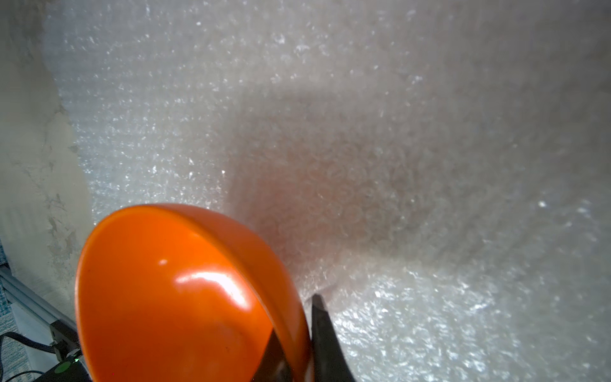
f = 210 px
- Can you estimate how far the spot at pixel (x=532, y=178) is from the spot at pixel (x=277, y=68) (millimeters)? A rough figure will do. Answer in JSON.
- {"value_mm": 125}
- Which one is more distant from the lens: the spot at pixel (x=130, y=145) or the spot at pixel (x=532, y=178)? Answer in JSON.
- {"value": "spot at pixel (x=130, y=145)"}
- the depth at the spot at pixel (x=495, y=87) (millimeters)? A rough figure will do. Answer in JSON.
- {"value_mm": 85}
